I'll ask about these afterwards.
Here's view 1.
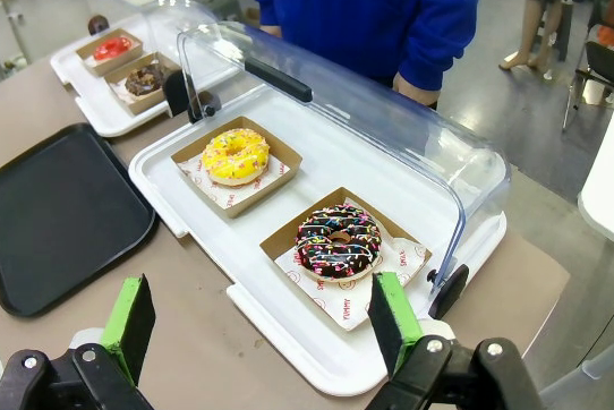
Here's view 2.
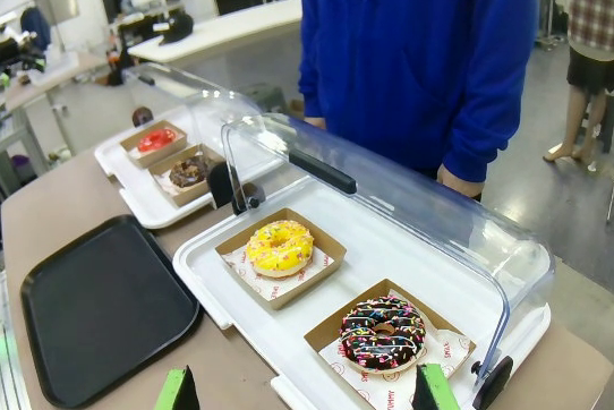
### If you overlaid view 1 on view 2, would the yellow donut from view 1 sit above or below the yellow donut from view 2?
above

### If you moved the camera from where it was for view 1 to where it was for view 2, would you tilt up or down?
up

